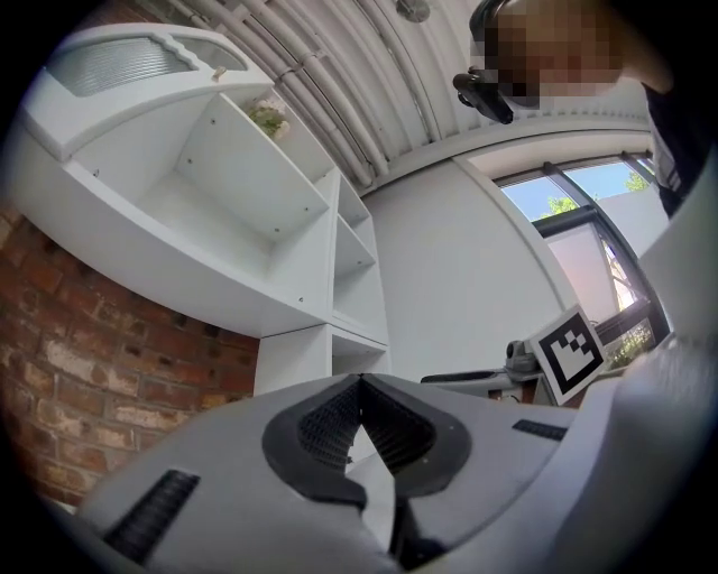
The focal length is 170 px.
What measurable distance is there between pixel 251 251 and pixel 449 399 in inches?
22.32

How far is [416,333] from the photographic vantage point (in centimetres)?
83.3

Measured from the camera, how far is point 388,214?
52.57 inches

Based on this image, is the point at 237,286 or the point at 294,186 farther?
the point at 294,186

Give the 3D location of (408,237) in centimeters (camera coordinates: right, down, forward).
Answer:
(34.1, -34.7, 112.7)

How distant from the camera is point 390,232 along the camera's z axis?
123.5cm

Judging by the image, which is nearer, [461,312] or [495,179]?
[461,312]

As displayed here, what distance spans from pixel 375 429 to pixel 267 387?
13.08 inches

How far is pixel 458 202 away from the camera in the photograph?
103.9 centimetres

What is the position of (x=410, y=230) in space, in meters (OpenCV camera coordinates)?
(0.357, -0.404, 1.148)

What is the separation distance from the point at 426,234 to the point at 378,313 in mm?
759

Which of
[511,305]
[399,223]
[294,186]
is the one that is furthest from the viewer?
[399,223]

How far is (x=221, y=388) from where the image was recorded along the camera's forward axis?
12.67 inches

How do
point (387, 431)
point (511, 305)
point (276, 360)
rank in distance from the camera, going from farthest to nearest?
point (511, 305)
point (276, 360)
point (387, 431)

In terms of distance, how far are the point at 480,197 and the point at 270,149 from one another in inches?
50.28

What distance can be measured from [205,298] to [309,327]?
0.605 ft

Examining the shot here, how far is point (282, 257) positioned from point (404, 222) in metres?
1.012

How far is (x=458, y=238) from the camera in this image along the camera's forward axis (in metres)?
0.933

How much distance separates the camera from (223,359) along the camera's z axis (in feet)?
1.172

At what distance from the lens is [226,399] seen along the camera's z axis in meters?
0.319

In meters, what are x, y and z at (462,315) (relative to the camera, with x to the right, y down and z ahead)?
(0.505, 0.142, 0.752)

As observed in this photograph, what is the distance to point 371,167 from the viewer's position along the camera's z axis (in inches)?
55.16
